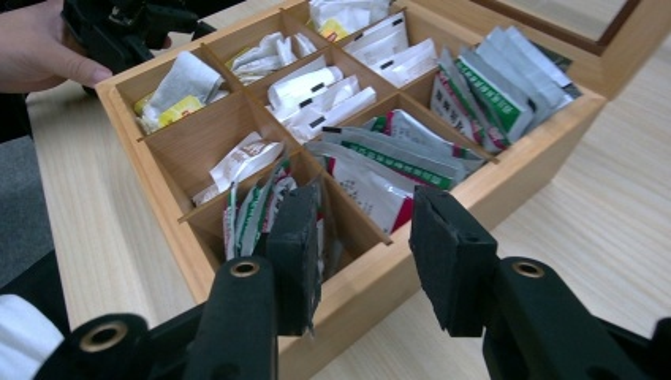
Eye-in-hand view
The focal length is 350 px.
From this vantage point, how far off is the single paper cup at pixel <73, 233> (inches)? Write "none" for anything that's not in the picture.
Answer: none
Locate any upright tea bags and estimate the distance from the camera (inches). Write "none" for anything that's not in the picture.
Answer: <255, 211>, 6.1 in
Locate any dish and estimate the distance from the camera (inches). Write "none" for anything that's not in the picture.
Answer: none
